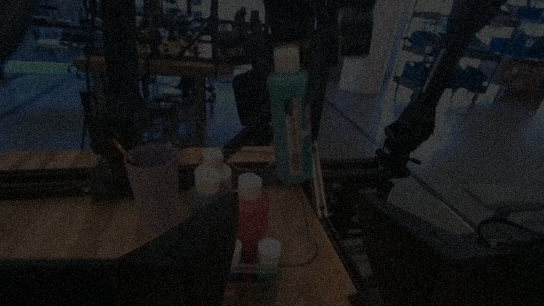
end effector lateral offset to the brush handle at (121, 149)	Left 10.2 in.
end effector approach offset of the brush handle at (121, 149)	12.8 in.
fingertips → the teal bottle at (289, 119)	7.8 in.
